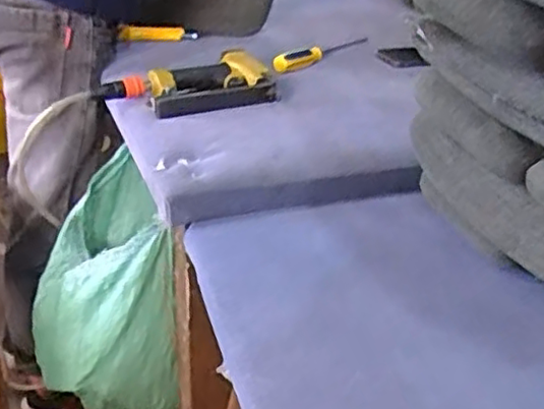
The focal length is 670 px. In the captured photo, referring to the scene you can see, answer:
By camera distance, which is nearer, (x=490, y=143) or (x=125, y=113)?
(x=490, y=143)

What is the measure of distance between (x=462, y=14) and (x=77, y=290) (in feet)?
2.17

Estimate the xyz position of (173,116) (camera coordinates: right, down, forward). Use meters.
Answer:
(-0.131, -0.116, 0.904)

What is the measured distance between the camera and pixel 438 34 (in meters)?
0.62

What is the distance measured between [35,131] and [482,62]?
2.552 ft

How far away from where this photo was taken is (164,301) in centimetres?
91.5

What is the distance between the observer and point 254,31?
4.298 feet

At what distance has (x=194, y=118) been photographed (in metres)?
0.90

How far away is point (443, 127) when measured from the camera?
2.232ft

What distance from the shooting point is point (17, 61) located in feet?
3.44

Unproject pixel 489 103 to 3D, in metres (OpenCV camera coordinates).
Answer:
(0.190, -0.088, 0.579)

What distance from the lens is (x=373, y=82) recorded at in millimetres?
1062

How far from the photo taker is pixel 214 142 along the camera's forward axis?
83.8cm

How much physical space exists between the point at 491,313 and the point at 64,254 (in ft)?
2.33

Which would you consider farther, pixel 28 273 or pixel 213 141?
pixel 28 273

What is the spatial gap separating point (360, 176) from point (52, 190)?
61.2cm

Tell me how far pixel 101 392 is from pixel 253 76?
522 mm

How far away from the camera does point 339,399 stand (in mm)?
512

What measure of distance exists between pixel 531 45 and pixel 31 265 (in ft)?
3.59

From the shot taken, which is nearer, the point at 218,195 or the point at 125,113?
the point at 218,195

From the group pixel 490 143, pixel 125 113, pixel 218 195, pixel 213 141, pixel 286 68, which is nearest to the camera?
pixel 490 143

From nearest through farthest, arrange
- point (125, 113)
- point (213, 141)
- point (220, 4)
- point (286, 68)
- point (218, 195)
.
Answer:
point (218, 195) → point (213, 141) → point (125, 113) → point (286, 68) → point (220, 4)

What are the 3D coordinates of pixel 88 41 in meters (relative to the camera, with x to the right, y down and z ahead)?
(-0.278, -0.248, 1.051)
